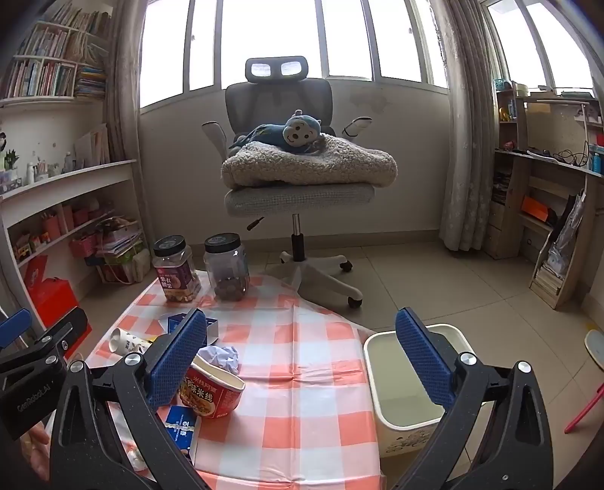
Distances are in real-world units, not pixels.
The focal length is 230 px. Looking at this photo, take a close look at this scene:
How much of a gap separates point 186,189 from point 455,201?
5.456ft

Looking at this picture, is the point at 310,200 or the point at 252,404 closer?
the point at 252,404

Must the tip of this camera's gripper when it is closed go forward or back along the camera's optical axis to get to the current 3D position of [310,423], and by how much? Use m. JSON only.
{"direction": "forward", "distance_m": 0.142}

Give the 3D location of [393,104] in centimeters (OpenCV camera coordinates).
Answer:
(56.6, -88.1, 117.4)

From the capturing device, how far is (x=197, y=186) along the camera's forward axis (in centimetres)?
133.1

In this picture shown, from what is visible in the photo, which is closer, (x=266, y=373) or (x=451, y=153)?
(x=266, y=373)

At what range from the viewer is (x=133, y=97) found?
0.95m

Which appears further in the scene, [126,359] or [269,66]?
[269,66]

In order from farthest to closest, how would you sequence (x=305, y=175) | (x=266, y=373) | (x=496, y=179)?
(x=496, y=179)
(x=305, y=175)
(x=266, y=373)

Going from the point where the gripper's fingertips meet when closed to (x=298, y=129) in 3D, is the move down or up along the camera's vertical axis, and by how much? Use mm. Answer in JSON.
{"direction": "up", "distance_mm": 390}

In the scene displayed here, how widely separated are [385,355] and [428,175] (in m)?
1.34

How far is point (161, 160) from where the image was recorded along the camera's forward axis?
4.075 ft

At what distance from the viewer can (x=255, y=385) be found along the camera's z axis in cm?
34.4

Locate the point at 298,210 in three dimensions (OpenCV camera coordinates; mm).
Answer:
(-11, -100, 643)

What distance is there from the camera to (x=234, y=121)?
35.76 inches

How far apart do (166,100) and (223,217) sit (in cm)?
91.7

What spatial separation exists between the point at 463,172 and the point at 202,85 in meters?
1.67

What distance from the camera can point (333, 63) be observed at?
1123mm

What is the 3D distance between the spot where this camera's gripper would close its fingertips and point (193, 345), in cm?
6.4

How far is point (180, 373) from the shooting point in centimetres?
7.8

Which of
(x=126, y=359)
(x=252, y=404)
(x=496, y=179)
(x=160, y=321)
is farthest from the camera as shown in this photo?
(x=496, y=179)

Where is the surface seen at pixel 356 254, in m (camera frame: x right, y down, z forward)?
(0.331, 0.052, 1.396)

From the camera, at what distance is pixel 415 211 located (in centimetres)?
143.3

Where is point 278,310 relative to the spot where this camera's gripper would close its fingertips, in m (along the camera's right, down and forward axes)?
(-0.058, 0.115, 0.408)

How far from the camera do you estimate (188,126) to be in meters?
1.18

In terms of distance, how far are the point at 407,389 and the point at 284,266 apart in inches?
29.21

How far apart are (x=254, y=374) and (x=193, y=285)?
33.9 cm
